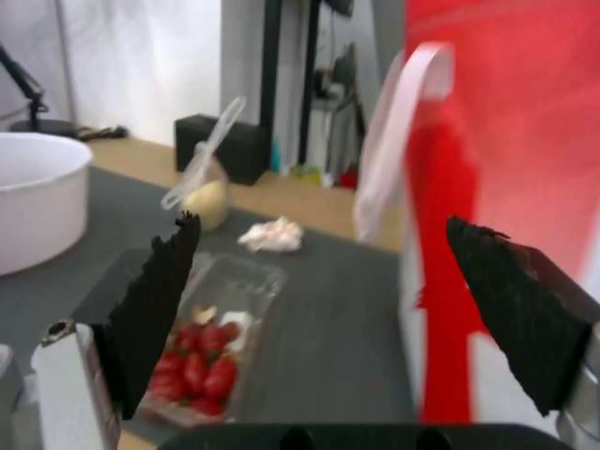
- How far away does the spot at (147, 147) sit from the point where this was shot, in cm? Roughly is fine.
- 91 centimetres
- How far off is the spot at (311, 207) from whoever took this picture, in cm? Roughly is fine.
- 69 centimetres
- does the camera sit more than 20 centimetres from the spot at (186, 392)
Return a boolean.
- true
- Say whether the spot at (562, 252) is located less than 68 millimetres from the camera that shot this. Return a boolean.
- false
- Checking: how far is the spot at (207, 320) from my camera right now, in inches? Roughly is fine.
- 13 inches
